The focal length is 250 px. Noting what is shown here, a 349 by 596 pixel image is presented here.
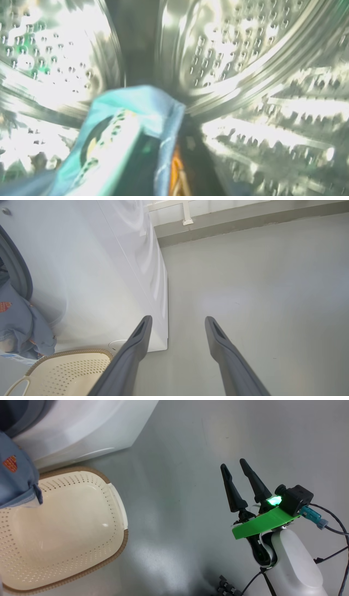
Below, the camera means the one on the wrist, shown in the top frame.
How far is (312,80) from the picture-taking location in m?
0.264

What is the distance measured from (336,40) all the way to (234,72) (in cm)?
11.5

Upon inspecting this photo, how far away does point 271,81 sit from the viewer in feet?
0.972

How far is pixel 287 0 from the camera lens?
265 mm

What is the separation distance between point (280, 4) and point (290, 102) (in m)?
0.111

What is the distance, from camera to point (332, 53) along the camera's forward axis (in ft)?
0.822

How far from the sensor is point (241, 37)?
0.291 meters

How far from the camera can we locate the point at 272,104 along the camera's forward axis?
0.289m

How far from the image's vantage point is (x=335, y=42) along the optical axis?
0.249m

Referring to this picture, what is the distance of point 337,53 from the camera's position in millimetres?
247

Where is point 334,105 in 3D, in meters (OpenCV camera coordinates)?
(0.156, 0.008, 0.239)

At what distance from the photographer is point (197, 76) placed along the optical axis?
1.047 feet

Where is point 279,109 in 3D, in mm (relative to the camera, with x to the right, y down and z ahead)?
(119, 13, 280)

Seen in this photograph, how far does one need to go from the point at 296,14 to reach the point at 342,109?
0.112m

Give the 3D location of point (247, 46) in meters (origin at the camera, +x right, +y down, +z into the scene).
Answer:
(0.088, -0.063, 0.295)
